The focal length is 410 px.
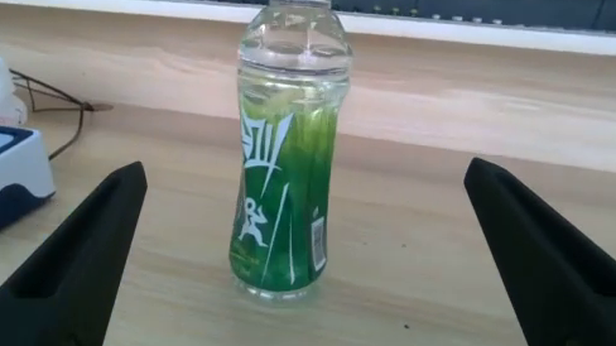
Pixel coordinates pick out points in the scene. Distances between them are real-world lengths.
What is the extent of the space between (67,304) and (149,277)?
247 millimetres

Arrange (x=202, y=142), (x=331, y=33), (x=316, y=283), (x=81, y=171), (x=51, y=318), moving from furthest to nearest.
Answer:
(x=202, y=142) > (x=81, y=171) > (x=316, y=283) > (x=331, y=33) > (x=51, y=318)

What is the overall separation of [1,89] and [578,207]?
69.5cm

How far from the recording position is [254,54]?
214 millimetres

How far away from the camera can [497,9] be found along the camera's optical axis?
1.81 m

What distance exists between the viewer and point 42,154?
1.210 feet

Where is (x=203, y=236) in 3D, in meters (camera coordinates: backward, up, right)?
(-0.354, -0.056, -0.091)

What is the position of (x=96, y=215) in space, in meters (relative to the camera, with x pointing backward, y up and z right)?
(-0.093, -0.010, -0.049)

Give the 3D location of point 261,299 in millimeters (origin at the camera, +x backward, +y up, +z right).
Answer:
(-289, -90, -33)

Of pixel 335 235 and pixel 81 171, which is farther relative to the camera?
pixel 81 171

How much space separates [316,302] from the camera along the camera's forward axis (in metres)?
0.29

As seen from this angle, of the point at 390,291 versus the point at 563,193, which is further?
the point at 563,193

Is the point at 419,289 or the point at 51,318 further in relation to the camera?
the point at 419,289

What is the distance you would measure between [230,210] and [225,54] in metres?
0.32

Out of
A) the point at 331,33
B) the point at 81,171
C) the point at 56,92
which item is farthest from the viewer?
the point at 56,92

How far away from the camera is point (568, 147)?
1.836 ft

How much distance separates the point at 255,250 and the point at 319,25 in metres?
0.14

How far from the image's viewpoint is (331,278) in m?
0.32

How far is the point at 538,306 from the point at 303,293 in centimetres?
20.6

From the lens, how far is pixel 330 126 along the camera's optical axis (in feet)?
0.79

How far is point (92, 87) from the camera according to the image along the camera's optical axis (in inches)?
27.92

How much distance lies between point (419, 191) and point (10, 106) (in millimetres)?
524

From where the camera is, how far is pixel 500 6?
71.14 inches
